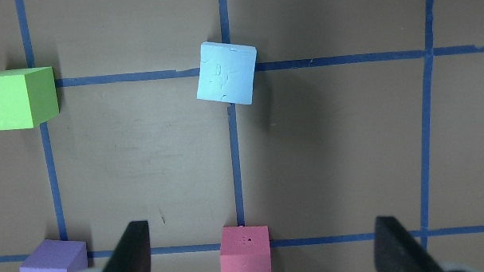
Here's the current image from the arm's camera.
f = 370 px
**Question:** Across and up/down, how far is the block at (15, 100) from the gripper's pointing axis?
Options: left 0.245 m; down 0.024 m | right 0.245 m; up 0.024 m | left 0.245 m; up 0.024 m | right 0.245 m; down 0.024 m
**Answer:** left 0.245 m; up 0.024 m

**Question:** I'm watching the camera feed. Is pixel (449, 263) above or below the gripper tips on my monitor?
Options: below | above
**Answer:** below

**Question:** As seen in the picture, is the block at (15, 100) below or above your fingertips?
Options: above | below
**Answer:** above

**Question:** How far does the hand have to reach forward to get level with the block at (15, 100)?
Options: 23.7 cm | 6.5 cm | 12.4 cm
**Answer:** 23.7 cm

